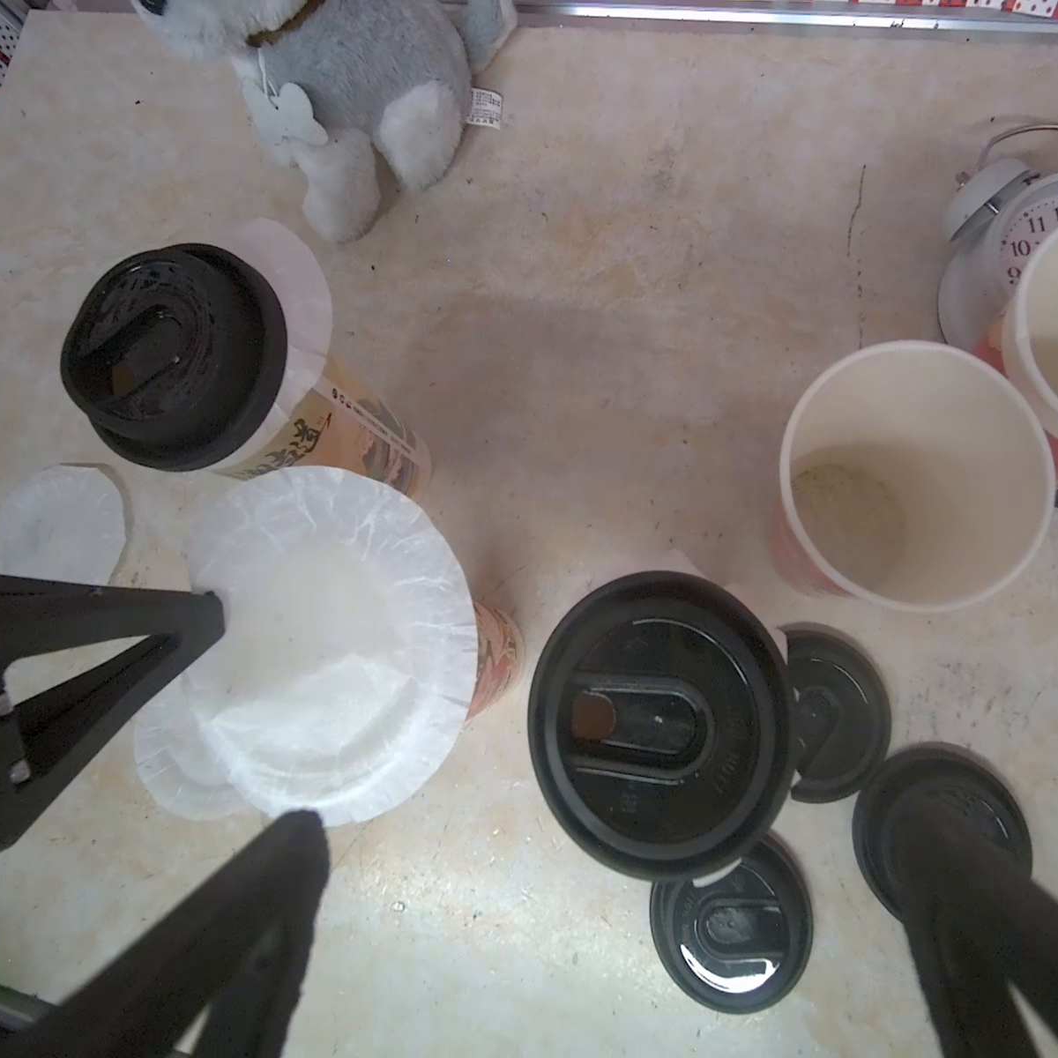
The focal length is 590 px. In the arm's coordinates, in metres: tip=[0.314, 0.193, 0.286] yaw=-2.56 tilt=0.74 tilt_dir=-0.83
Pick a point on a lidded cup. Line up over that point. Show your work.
Lidded cup: at (659, 725)
Going straight down, the gripper lands at: (648, 780)
Error right in the image ≈ 0.003 m
Error up in the image ≈ 0.015 m
Image right, in the arm's axes = (cos(yaw), sin(yaw)) = (cos(-2.56), sin(-2.56)) = (-0.836, -0.549)
Image up, in the arm's axes = (-sin(yaw), cos(yaw)) = (0.549, -0.836)
Move = error right × image right + error up × image up = 0.003 × (-0.836, -0.549) + 0.015 × (0.549, -0.836) = (0.006, -0.014) m
Target = tip + move = (0.314, 0.193) + (0.006, -0.014) = (0.320, 0.179) m
Distance to move = √(0.006² + (-0.014)²) = 0.015 m
Lined up already (within 0.02 m)? 0.015 < 0.02, so yes
